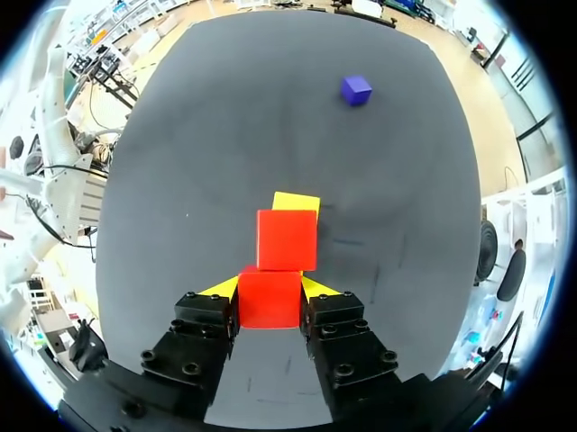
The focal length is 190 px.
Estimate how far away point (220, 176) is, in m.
0.228
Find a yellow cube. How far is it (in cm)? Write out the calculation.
Pixel: (297, 202)
Opposite edges: (273, 200), (319, 208)
Size in pixels = √((319 - 273)² + (208 - 200)²) = 47 px
Physical size ≈ 3.0 cm
Depth = focal length × physical size / size in pixels = 190 × 3.0 / 47 = 12.1 cm
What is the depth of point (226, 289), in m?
0.083
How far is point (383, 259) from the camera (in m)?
0.192
